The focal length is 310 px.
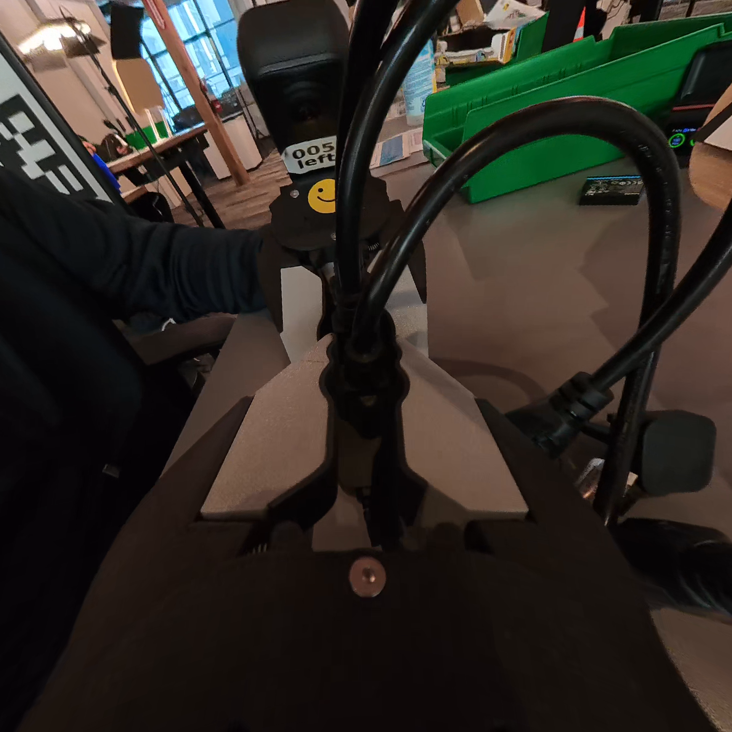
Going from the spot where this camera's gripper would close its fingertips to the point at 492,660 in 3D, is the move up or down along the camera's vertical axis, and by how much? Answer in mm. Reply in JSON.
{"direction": "down", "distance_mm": 54}

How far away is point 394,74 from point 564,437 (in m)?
0.131

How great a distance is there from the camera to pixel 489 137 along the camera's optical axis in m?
0.074

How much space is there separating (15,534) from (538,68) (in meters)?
0.809

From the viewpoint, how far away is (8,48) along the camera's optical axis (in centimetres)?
44.0

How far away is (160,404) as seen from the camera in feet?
1.239

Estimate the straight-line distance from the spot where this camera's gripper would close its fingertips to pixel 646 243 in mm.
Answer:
286

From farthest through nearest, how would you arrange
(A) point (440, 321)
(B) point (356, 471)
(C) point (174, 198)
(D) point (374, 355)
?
(C) point (174, 198), (A) point (440, 321), (B) point (356, 471), (D) point (374, 355)

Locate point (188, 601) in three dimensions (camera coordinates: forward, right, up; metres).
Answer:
(0.047, -0.027, -0.036)

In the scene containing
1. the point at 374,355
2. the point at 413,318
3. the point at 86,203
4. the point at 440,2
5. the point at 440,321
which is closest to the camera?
the point at 440,2

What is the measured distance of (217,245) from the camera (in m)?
0.331

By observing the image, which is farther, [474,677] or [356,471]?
[356,471]

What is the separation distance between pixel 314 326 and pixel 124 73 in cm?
252.6

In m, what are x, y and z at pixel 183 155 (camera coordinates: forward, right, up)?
(2.087, -1.239, 1.431)

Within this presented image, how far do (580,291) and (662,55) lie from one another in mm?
288

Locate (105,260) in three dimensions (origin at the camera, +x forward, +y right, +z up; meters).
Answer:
(0.329, -0.278, 0.112)

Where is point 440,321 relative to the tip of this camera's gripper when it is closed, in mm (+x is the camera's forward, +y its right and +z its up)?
(117, 66, 24)

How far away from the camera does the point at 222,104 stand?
15.514 feet

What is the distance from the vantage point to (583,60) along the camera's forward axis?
458mm

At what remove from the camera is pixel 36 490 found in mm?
244

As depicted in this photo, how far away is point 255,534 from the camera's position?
0.199 ft

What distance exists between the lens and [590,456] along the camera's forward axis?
6.48 inches

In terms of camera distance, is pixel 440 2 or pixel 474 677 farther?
pixel 440 2

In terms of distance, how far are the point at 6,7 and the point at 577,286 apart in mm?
5987

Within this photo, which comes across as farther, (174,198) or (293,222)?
(174,198)

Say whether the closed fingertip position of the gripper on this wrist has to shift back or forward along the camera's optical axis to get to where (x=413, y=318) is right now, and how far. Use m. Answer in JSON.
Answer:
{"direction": "forward", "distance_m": 0.020}

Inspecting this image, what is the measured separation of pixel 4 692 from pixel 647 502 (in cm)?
44.3
